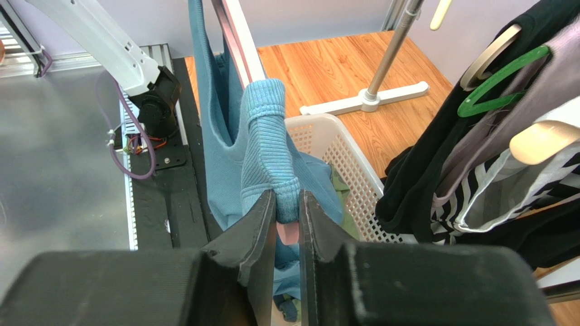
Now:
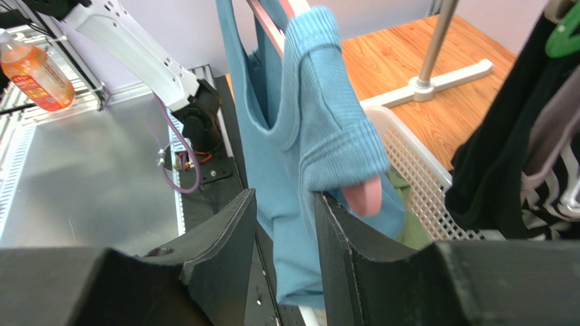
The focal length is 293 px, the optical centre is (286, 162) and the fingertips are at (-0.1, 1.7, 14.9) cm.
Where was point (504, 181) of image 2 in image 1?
[420, 199]
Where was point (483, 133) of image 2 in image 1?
[410, 161]
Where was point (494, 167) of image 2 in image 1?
[414, 188]
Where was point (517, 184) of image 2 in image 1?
[429, 201]
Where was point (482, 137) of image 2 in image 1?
[408, 164]
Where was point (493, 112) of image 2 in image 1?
[418, 147]
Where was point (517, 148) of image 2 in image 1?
[432, 176]
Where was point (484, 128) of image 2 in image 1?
[411, 158]
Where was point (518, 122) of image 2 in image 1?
[434, 157]
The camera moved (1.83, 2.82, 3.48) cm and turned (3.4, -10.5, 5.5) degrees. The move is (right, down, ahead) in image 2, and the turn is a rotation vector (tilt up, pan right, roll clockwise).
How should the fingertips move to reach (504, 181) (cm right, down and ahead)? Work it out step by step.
Match in image 1: (420, 199)
Lens distortion: small
Corrected for the turn = (420, 199) rotated by (-3.4, 10.5, -5.5) degrees = (498, 205)
Parallax in y = 205 − 181 = 24 px
Pixels from centre = 205 − 162 = 43 px
Depth = (focal length × move down − pixels from centre × move ahead) ÷ parallax = (293 × 2.82 − 43 × 3.48) ÷ 24 = (826.26 − 149.64) ÷ 24 = 676.62 ÷ 24 = 28.2 cm
Right of the camera ≈ 21.3 cm
Down from the camera ≈ 1.9 cm
From the fingertips = (right, down, depth) − fingertips = (21.3, 1.9, 28.2) − (-0.1, 1.7, 14.9) = (21.4, 0.2, 13.3) cm
Between the fingers? no
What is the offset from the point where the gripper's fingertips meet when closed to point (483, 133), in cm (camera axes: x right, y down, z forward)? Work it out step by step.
Match in image 1: (410, 161)
Lens distortion: small
Corrected for the turn = (410, 161) rotated by (-3.4, 10.5, -5.5) degrees = (480, 163)
Parallax in y = 163 − 133 = 30 px
Pixels from centre = 163 − 162 = 1 px
Depth = (focal length × move down − pixels from centre × move ahead) ÷ parallax = (293 × 2.82 − 1 × 3.48) ÷ 30 = (826.26 − 3.48) ÷ 30 = 822.78 ÷ 30 = 27.4 cm
Right of the camera ≈ 18.7 cm
Down from the camera ≈ -2.7 cm
From the fingertips = (right, down, depth) − fingertips = (18.7, -2.7, 27.4) − (-0.1, 1.7, 14.9) = (18.8, -4.4, 12.5) cm
Between the fingers? no
